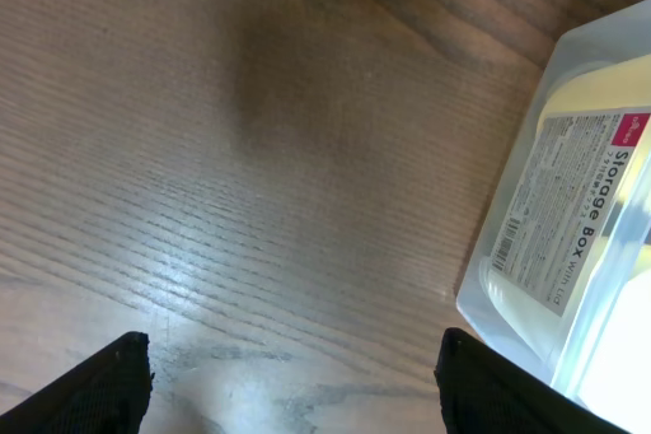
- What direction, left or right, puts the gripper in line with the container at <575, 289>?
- right
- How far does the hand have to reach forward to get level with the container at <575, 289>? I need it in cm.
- 4.9 cm
